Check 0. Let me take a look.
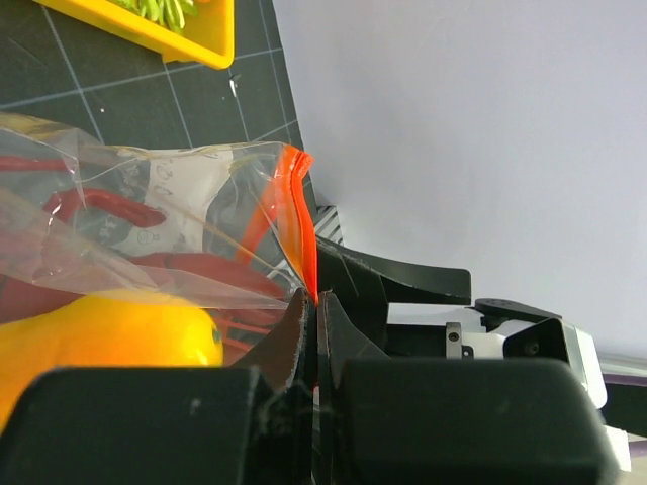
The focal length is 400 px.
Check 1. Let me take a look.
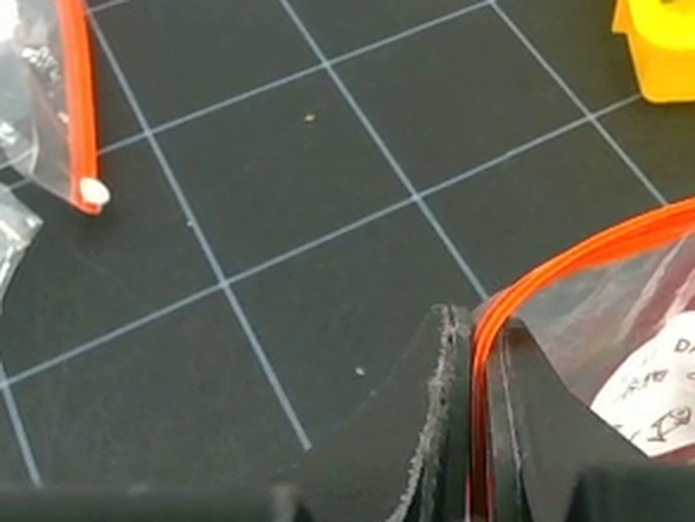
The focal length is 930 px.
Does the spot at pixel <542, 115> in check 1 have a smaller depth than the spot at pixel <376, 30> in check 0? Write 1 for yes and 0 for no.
1

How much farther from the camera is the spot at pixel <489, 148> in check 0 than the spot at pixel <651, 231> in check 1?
44.6 cm.

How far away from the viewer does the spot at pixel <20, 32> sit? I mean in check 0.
30.0 cm.

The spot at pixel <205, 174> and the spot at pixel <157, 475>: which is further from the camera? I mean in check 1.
The spot at pixel <205, 174>.

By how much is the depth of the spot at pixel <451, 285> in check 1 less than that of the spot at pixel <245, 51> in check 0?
8.5 cm.

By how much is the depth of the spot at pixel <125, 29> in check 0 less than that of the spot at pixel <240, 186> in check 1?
14.2 cm.

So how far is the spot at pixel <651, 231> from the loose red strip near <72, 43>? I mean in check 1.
43.9 cm.

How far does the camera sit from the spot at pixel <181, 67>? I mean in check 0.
43.7 cm.

